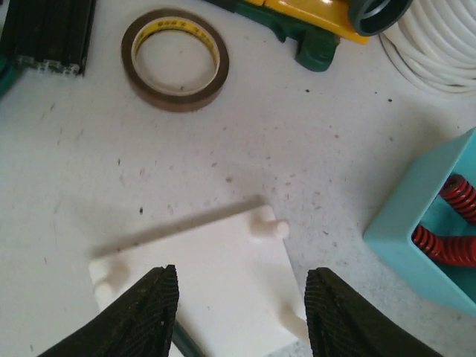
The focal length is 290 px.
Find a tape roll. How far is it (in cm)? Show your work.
Location: (158, 21)
Edge pixels: (125, 72), (226, 47)
Span in pixels = sqrt((226 - 125)**2 + (72 - 47)**2) = 104 px
Actual span ~ 9.8 cm
Depth = focal length * actual span / span in pixels = 290 * 9.8 / 104 = 27.3 cm
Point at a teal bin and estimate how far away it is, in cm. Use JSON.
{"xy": [413, 204], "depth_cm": 25.5}
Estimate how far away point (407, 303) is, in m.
0.30
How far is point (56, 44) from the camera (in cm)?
24.4
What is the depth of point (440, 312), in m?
0.30
